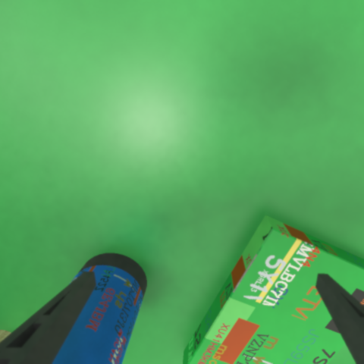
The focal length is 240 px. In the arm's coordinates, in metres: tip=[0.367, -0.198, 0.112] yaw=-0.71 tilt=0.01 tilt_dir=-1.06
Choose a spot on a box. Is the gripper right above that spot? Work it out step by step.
Box: pixel (282, 301)
Spot straight below the gripper: (206, 214)
Offset right in the image ~ 0.056 m
Offset up in the image ~ -0.057 m
Image right, in the arm's axes = (cos(yaw), sin(yaw)) = (cos(-0.71), sin(-0.71)) = (0.758, -0.652)
Image up, in the arm's axes = (-sin(yaw), cos(yaw)) = (0.652, 0.758)
Move = offset right * image right + offset up * image up = 0.056 * (0.758, -0.652) + (-0.057) * (0.652, 0.758) = (0.005, -0.080) m
Goal = tip + move = (0.367, -0.198) + (0.005, -0.080) = (0.372, -0.278) m
Distance to move = sqrt(0.005**2 + (-0.080)**2) = 0.080 m
Lined up (within 0.02 m)? 0.080 >= 0.02, so no
